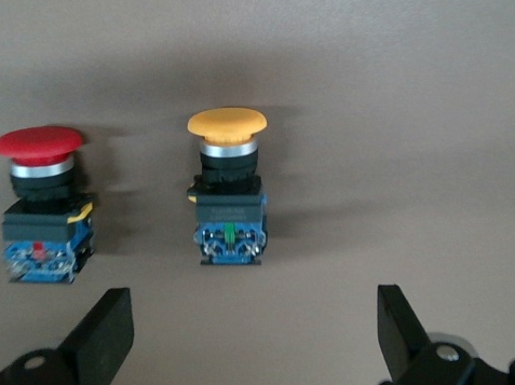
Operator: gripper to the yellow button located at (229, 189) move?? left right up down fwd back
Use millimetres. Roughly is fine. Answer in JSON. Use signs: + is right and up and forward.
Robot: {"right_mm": -15, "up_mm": 30, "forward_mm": 50}
